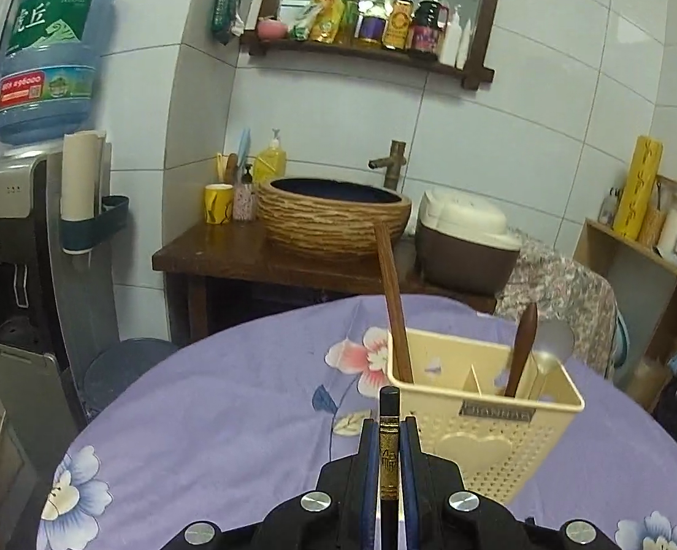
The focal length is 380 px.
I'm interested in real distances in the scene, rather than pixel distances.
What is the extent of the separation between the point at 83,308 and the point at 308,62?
0.93 meters

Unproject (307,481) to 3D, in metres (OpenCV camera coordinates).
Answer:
(-0.033, 0.184, 0.303)

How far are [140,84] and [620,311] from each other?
65.29 inches

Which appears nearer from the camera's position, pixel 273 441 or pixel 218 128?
pixel 273 441

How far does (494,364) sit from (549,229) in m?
1.14

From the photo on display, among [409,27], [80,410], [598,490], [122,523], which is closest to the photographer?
[122,523]

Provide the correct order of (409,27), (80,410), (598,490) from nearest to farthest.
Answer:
1. (598,490)
2. (80,410)
3. (409,27)

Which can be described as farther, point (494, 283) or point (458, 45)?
point (458, 45)

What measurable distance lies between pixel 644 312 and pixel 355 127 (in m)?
1.16

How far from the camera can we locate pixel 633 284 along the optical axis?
1060 mm

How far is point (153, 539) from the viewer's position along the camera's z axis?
0.22 metres

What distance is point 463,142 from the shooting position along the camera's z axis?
3.672 ft

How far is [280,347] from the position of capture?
50.0 cm

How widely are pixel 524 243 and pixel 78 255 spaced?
3.619 ft

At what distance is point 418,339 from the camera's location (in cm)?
27.8

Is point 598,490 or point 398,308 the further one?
point 598,490

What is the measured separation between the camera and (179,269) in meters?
0.80

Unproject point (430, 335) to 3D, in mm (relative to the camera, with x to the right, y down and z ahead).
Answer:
(69, 46, 277)

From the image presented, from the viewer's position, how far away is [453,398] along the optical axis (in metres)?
0.21

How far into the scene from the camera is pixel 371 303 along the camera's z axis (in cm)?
60.5

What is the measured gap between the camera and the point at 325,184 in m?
1.08

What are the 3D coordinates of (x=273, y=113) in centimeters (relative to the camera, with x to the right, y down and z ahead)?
(-21.5, -51.5, 111.2)

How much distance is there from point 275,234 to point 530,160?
2.866ft
